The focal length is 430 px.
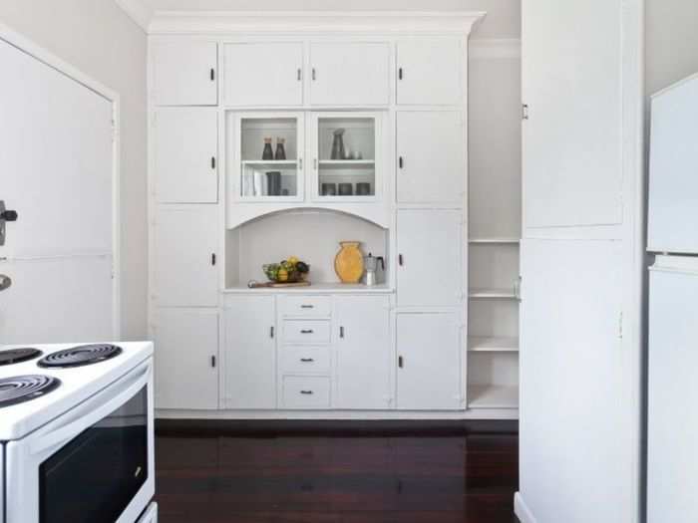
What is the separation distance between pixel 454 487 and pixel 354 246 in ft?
5.75

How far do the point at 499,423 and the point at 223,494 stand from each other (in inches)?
72.4

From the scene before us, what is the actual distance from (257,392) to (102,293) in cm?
118

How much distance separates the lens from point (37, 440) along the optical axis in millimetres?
794

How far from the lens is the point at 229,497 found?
2.12 metres

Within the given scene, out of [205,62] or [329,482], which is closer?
[329,482]

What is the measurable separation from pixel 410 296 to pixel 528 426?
1.26 meters

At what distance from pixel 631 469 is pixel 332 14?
9.55 ft

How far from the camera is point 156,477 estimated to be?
7.50 ft

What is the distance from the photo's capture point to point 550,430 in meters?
1.67

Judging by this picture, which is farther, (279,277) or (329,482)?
(279,277)

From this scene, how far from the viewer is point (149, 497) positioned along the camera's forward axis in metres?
1.28

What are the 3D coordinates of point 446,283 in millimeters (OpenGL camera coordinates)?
(670, -151, -2980)

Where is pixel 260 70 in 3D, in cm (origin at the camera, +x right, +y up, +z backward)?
(-61, 131, -297)

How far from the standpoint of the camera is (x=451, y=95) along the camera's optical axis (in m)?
2.96

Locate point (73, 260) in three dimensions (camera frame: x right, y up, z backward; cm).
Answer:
(-141, 1, -221)

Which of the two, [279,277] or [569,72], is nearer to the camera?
[569,72]

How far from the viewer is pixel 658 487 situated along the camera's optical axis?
3.63ft

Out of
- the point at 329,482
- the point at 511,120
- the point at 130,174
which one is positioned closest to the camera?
the point at 329,482

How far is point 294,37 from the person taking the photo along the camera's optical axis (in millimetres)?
2955

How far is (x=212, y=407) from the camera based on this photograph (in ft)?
9.77

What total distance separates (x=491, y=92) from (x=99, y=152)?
2767 mm

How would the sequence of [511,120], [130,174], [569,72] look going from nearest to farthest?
[569,72], [130,174], [511,120]
